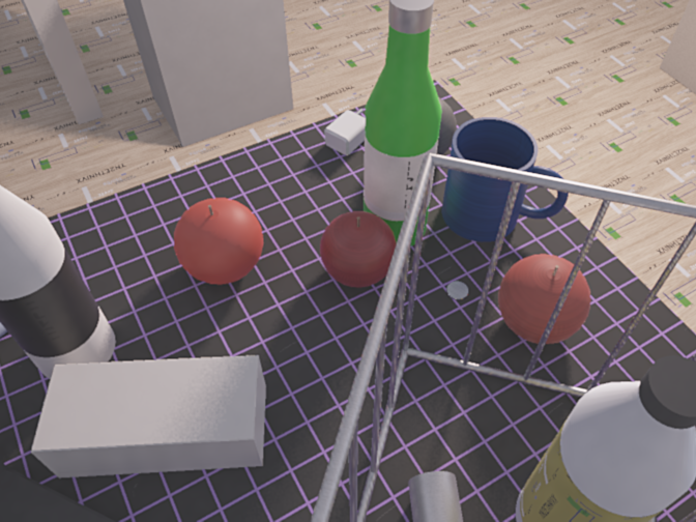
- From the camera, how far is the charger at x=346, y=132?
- 651 mm
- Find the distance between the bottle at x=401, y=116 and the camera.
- 470 mm
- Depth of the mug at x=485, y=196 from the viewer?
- 544 mm
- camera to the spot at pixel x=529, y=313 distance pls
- 483 mm
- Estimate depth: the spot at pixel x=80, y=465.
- 447 mm
